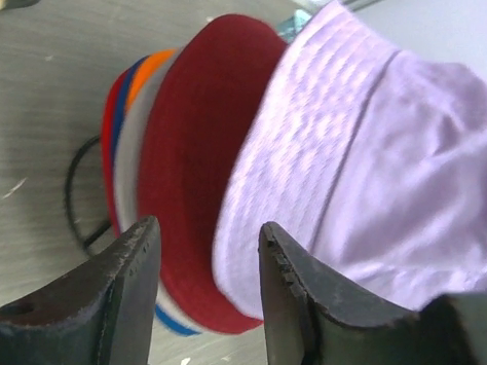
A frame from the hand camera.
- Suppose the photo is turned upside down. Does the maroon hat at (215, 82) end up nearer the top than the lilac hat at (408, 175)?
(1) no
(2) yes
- 1
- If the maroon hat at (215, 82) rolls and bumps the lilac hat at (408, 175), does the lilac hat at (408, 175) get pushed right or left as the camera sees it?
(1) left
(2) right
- 2
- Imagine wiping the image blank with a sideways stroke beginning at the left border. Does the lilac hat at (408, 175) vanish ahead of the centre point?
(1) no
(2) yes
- 1
